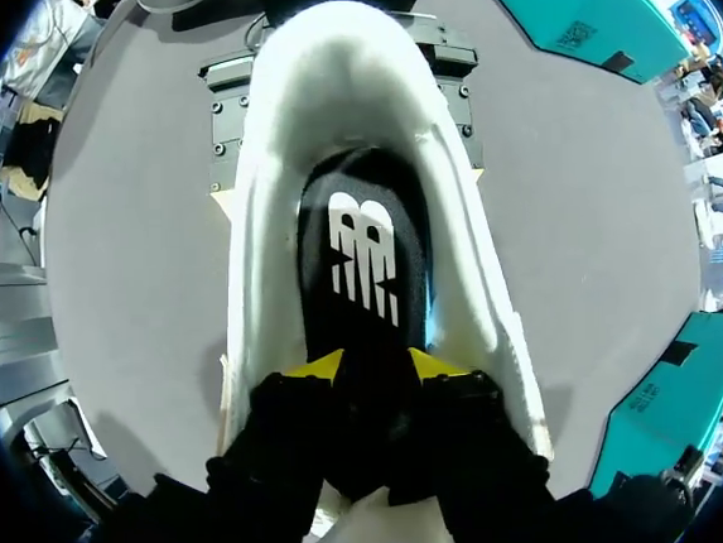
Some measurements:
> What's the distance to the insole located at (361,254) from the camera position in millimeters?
About 112 millimeters.
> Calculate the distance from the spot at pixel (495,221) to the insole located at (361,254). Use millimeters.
About 102 millimeters.
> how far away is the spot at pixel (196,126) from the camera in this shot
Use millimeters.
About 152 millimeters.
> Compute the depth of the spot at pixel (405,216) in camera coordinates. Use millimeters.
About 109 millimeters.
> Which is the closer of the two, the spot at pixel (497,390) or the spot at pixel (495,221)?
The spot at pixel (497,390).
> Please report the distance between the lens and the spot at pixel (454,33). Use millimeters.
About 80 millimeters.
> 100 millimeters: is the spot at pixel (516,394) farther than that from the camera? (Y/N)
N.
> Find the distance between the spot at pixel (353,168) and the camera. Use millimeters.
About 109 millimeters.
